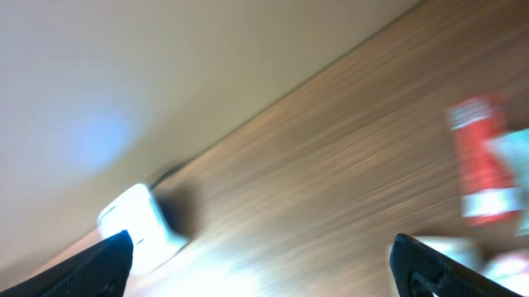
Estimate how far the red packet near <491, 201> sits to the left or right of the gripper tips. right by 24.7 centimetres
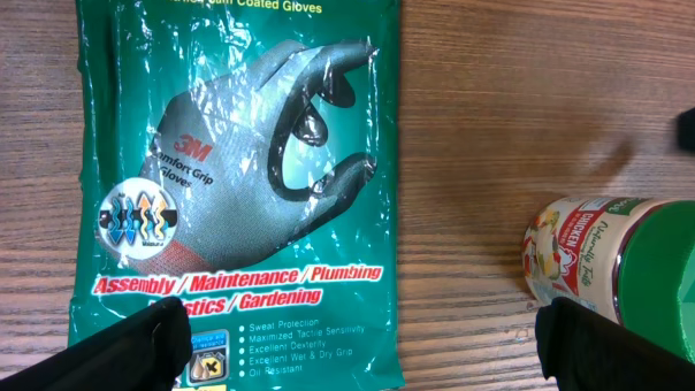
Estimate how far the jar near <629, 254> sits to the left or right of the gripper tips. right by 9.9 centimetres
